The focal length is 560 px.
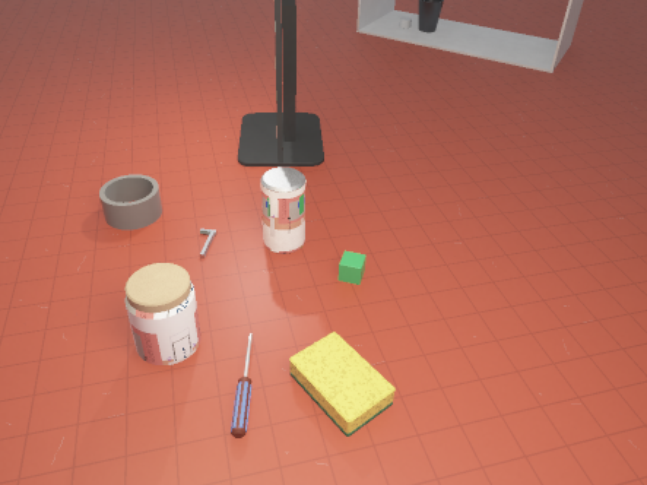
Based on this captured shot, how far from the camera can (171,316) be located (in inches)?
25.49

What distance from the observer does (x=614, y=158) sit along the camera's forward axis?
1140 mm

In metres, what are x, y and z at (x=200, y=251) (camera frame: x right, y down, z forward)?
(-0.189, 0.014, 0.864)

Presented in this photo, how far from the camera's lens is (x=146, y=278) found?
26.21 inches

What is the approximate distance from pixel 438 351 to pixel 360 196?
14.27 inches

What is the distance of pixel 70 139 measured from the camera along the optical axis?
113.5 centimetres

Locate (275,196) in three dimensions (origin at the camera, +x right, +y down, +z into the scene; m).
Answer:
(-0.070, -0.066, 0.802)

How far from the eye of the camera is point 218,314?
30.26 inches

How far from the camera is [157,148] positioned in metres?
1.118

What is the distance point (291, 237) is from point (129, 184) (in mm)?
312

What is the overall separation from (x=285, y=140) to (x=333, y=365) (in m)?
0.588

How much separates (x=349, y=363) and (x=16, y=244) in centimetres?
56.1

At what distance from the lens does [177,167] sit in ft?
3.489

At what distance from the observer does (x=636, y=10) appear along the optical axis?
201.1cm

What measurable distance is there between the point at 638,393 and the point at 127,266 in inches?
27.77

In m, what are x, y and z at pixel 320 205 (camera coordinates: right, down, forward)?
(-0.006, -0.065, 0.979)

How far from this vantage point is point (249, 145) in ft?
3.668
